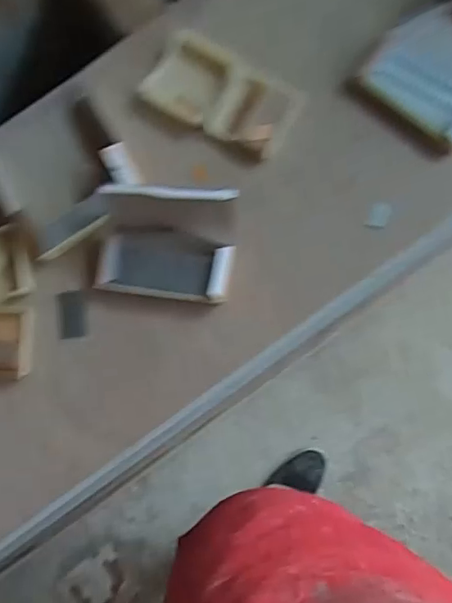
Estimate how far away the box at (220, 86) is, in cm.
54.4
